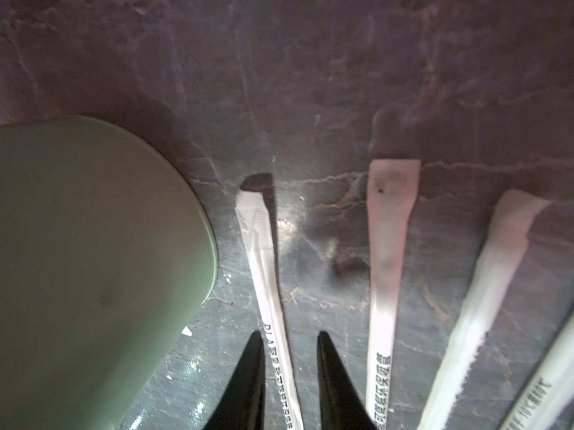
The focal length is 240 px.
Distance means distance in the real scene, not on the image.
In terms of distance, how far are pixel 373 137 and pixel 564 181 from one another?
0.176 ft

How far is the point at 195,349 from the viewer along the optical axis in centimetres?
15.7

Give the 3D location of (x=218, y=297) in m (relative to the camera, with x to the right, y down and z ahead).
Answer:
(-0.036, 0.041, 0.128)

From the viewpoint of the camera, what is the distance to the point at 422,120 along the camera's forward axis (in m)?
0.069

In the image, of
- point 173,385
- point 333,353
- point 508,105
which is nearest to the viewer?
point 508,105

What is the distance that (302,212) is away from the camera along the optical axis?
0.093 m

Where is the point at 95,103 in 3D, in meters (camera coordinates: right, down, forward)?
(-0.075, -0.041, 0.096)

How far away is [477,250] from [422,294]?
0.025 meters

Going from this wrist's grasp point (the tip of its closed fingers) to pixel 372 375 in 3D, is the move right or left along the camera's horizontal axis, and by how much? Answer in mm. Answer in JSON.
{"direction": "right", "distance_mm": 39}

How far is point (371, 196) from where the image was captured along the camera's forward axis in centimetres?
7.9

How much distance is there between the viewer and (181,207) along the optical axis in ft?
0.317

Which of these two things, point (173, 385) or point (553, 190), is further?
point (173, 385)

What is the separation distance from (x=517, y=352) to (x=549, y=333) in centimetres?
1.3

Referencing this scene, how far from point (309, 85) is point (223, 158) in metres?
0.040

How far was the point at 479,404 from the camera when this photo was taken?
0.369ft

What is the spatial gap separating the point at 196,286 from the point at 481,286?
10.9 cm

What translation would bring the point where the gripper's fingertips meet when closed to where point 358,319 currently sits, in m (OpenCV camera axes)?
(0.030, -0.005, 0.014)

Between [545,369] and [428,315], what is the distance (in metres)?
0.047

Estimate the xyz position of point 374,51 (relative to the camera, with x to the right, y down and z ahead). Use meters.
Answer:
(0.024, -0.042, 0.065)

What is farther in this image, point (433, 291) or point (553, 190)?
point (433, 291)

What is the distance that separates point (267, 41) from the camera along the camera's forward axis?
0.233 ft

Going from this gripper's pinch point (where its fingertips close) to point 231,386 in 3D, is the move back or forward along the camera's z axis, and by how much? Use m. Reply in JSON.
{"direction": "back", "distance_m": 0.024}

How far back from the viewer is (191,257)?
9.9 centimetres

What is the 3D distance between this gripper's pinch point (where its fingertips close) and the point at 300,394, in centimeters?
7.5

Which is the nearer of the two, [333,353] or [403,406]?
[333,353]

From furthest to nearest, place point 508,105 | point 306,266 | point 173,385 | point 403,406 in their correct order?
point 173,385
point 403,406
point 306,266
point 508,105

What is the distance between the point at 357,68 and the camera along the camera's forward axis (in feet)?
0.222
